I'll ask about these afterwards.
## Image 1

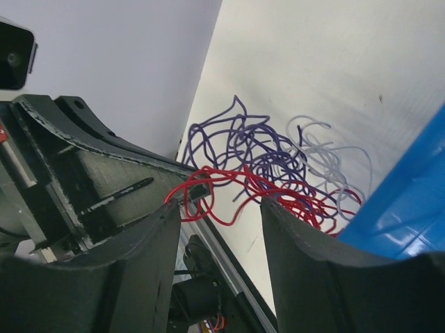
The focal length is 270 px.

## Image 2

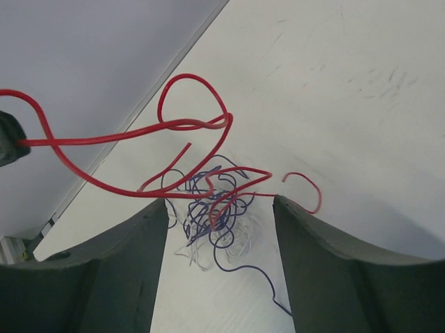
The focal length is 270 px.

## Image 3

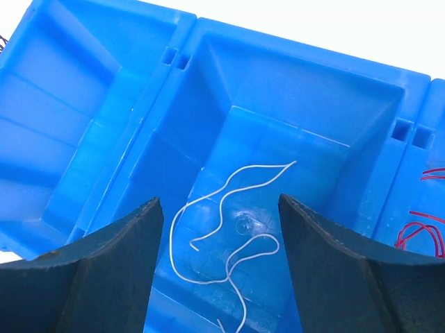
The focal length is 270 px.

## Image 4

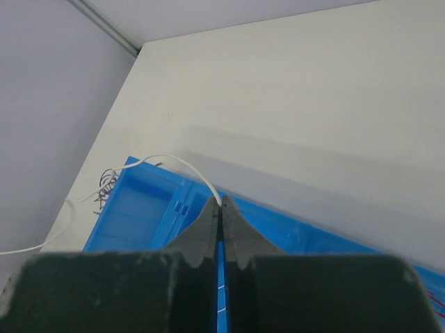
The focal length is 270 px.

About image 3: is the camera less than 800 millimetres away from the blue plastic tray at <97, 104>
Yes.

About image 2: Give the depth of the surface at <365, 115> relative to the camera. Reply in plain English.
Close to 276 millimetres.

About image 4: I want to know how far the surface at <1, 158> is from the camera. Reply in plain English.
Roughly 655 millimetres from the viewpoint.

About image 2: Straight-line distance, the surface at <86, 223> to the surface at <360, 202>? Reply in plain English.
Looks like 358 millimetres.

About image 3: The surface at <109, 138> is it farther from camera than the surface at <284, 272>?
Yes.

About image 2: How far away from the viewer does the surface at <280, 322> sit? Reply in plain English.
About 252 millimetres from the camera.

